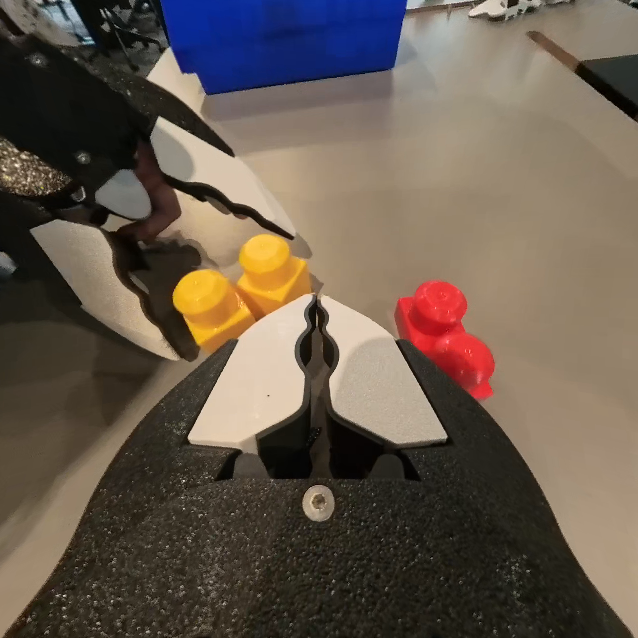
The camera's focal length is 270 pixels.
**Question:** I'd like the distance from the camera to the blue bin at column 283, row 41.
(1) 7.9 in
(2) 13.1 in
(3) 35.7 in
(4) 21.6 in
**Answer:** (2)

**Question:** Depth to pixel column 338, row 74, please.
(1) 14.5 in
(2) 4.6 in
(3) 2.6 in
(4) 8.2 in
**Answer:** (1)

**Question:** Depth comparison between pixel column 197, row 239 and pixel column 549, row 335: which is farther?
(1) pixel column 197, row 239
(2) pixel column 549, row 335
**Answer:** (1)

